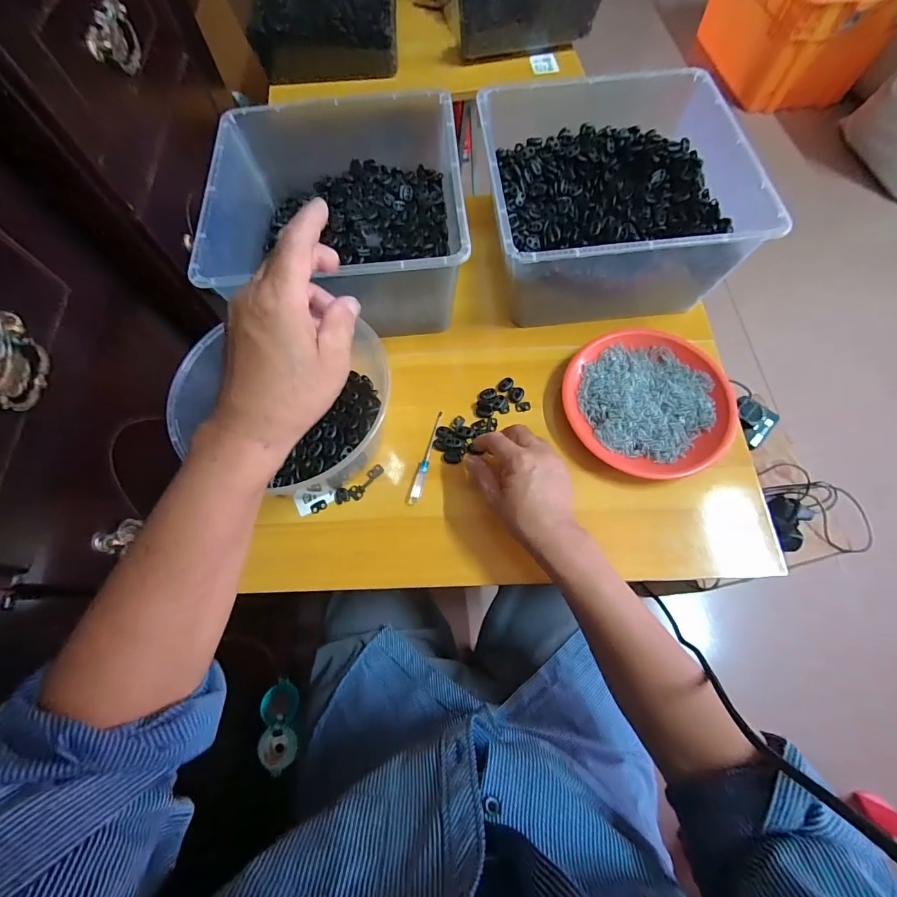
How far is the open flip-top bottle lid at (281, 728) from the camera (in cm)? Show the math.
Opposite edges: (282, 678), (275, 776)
Physical size across the line of sight ≈ 15.7 cm
Size in pixels = √((282 − 275)² + (776 − 678)²) = 98 px
Focal length ≈ 410 px
Distance = focal length × physical size / size in pixels = 410 × 15.7 / 98 = 65.7 cm
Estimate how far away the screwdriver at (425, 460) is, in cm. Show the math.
Opposite edges: (440, 412), (412, 505)
Physical size across the line of sight ≈ 11.7 cm
Size in pixels = √((440 − 412)² + (505 − 412)²) = 97 px
Distance = focal length × physical size / size in pixels = 410 × 11.7 / 97 = 49.5 cm
